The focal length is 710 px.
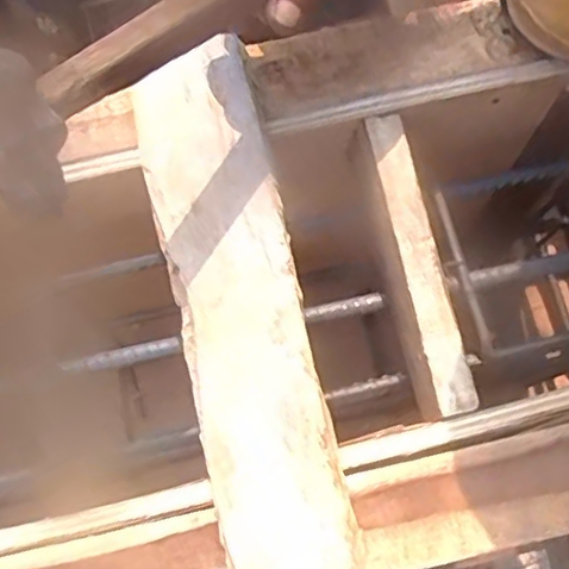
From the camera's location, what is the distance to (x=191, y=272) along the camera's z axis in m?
0.42

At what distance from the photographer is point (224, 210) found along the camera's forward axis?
0.43 metres

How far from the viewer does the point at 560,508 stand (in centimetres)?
39.7

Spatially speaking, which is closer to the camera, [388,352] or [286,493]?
[286,493]

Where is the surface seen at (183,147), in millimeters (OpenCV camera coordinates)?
(-62, -85, 440)

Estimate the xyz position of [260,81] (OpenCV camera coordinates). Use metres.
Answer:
(-0.016, -0.134, 0.469)

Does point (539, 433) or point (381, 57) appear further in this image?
point (381, 57)

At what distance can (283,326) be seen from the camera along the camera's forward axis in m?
0.41

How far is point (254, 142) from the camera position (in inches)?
17.36

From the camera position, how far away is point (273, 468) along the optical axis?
1.281 ft

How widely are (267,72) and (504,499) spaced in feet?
1.00

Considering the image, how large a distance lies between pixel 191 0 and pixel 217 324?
0.571ft

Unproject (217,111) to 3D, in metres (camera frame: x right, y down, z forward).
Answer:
(-0.042, -0.109, 0.444)

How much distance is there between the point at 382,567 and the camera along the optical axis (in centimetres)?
39.1

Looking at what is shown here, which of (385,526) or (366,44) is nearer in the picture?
(385,526)

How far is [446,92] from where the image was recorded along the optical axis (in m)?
0.47

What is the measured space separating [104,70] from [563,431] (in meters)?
0.32

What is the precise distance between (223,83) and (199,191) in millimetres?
72

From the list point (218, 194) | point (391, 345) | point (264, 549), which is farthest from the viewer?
point (391, 345)

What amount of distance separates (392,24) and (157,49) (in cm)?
20.7

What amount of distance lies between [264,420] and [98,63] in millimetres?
207

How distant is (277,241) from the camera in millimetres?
425

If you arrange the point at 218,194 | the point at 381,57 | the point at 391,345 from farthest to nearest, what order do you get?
the point at 391,345
the point at 381,57
the point at 218,194
